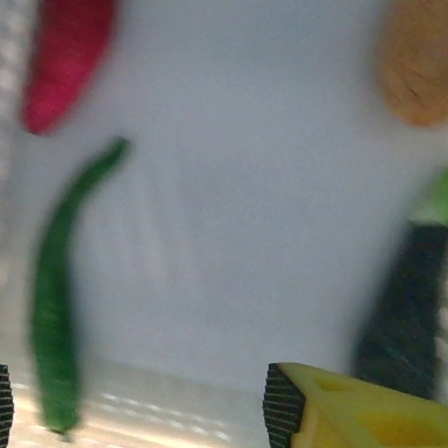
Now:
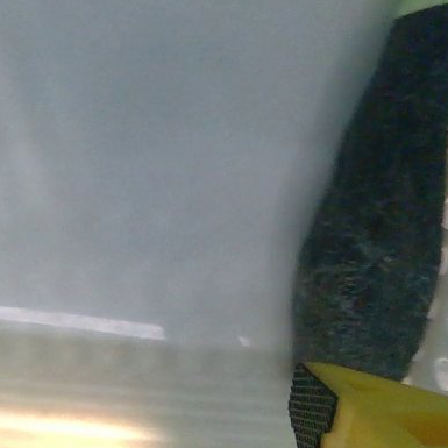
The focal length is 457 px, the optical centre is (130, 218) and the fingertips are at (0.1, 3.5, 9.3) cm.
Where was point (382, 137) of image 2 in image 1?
[402, 289]
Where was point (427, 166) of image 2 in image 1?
[424, 311]
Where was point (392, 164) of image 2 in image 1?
[407, 305]
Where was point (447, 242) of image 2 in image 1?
[436, 364]
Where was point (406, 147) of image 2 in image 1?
[414, 296]
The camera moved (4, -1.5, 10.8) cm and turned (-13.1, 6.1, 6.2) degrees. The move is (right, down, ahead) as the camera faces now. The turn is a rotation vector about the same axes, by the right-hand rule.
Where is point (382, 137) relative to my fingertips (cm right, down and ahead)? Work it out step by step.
Same point in image 1: (402, 289)
Lens distortion: too large to triangulate
Depth ≈ 12.7 cm
Right of the camera = (x − centre x) × depth ÷ focal length = (382 − 130) × 12.7 ÷ 457 = 7.0 cm
Down from the camera = (y − centre y) × depth ÷ focal length = (137 − 218) × 12.7 ÷ 457 = -2.3 cm
From the fingertips = (right, down, depth) − fingertips = (7.0, -2.3, 12.7) − (0.1, 3.5, 9.3) = (6.9, -5.8, 3.4) cm
Between the fingers? no
